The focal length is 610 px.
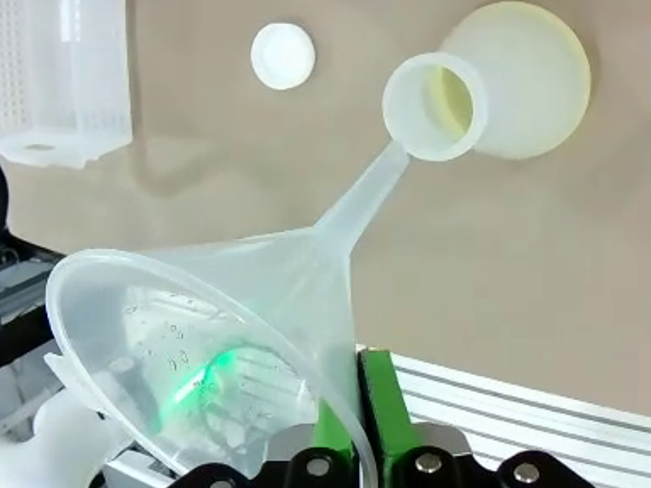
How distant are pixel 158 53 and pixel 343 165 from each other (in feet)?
0.71

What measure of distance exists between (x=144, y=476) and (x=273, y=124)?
74.5cm

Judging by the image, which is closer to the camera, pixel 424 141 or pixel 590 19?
pixel 424 141

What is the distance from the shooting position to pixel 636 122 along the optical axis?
1.186 ft

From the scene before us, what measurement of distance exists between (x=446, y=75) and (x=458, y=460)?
0.19 meters

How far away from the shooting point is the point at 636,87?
0.35 m

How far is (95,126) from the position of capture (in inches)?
21.75

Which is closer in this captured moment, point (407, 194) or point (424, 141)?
point (424, 141)

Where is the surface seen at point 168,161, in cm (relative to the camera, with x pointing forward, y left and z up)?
(58.4, 15.4, 8.0)

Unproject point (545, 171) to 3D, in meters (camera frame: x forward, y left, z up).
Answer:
(0.406, -0.152, 0.050)

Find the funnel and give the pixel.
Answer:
(205,336)

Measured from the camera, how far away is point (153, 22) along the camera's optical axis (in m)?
0.54

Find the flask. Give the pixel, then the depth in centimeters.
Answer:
(490, 88), 24.8 centimeters

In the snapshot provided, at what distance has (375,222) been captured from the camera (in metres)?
0.49

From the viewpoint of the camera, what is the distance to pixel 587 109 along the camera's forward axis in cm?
37.6

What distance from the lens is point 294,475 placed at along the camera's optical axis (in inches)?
3.92

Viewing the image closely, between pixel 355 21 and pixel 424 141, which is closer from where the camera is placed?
pixel 424 141

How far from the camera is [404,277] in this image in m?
0.49

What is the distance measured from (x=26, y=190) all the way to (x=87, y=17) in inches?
12.76
